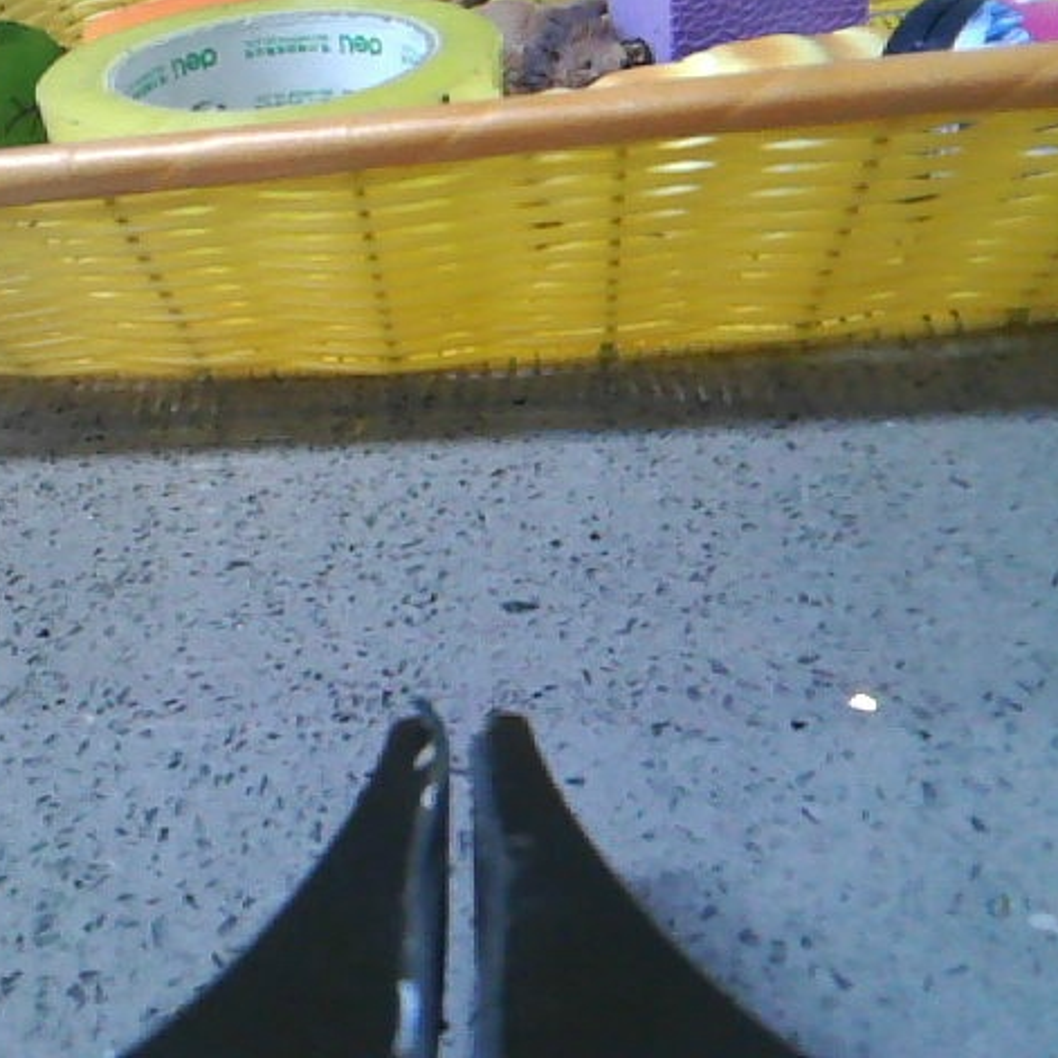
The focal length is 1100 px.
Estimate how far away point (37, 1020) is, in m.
0.144
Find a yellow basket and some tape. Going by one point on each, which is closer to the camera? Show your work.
Yellow basket: at (394, 250), depth ≈ 20.9 cm
Tape: at (270, 64), depth ≈ 31.1 cm
Depths: 20.9 < 31.1
Closer to the camera: yellow basket
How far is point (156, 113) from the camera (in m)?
0.245
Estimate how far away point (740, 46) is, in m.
0.277
